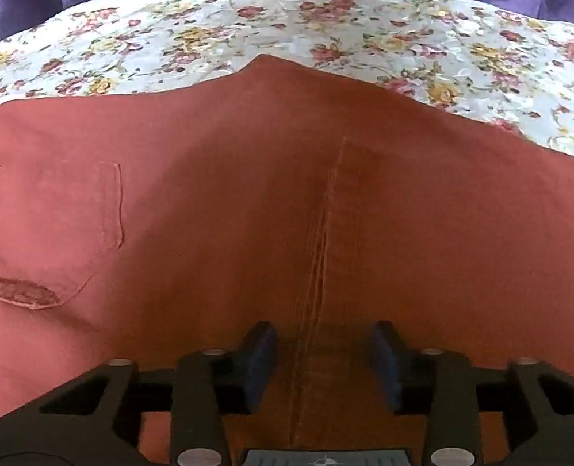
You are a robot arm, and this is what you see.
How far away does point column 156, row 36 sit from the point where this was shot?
Approximately 342 millimeters.
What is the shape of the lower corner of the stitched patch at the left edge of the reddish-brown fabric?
Rounded
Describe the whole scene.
A reddish-brown piece of fabric with visible seams is spread out over a light cloth with a floral print. Some purple shows at the top corners. The black fingers of a gripper reach in from the bottom edge, with a gap between them.
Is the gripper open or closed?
Open
